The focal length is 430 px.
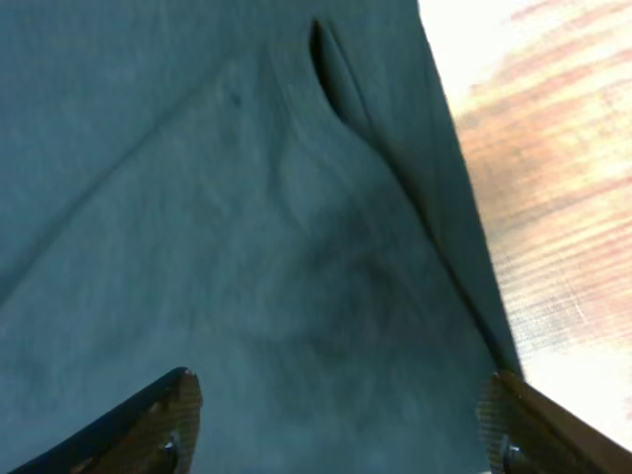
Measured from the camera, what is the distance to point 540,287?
0.547 feet

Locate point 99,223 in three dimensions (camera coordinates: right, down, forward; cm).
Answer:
(-9.8, -0.6, 19.8)

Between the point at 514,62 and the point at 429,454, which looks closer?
the point at 514,62

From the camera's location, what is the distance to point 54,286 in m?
0.212

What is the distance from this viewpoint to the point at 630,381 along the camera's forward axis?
0.170 meters

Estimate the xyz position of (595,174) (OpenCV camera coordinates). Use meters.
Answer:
(0.103, -0.023, 0.151)

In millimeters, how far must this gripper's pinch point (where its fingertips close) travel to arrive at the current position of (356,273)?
86

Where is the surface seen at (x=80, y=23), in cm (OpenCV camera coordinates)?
(-9.4, -8.5, 17.4)

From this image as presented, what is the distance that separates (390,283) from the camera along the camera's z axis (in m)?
0.177

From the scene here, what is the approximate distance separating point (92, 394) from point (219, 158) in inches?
5.69

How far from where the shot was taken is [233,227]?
0.184m

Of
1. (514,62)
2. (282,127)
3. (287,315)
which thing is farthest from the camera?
(287,315)

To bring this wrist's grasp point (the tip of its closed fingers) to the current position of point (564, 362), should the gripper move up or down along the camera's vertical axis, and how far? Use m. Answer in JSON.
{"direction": "down", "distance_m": 0.019}

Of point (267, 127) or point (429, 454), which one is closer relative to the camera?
point (267, 127)

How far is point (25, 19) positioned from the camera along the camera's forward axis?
17.8 cm

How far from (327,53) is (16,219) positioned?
0.165 m

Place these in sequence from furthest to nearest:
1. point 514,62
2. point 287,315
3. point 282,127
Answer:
point 287,315
point 282,127
point 514,62

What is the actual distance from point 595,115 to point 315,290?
125 mm

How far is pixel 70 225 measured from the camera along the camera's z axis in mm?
202

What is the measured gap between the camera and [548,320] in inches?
6.69

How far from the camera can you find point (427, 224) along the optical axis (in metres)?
0.168

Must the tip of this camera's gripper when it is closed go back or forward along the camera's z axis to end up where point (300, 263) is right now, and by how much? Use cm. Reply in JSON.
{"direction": "forward", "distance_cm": 8.7}

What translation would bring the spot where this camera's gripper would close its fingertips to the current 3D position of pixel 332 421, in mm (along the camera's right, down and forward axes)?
(3, 53, 107)

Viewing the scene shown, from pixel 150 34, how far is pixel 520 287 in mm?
178

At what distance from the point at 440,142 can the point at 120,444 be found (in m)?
0.137

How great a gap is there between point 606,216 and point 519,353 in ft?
0.215

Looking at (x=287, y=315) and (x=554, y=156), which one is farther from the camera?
(x=287, y=315)
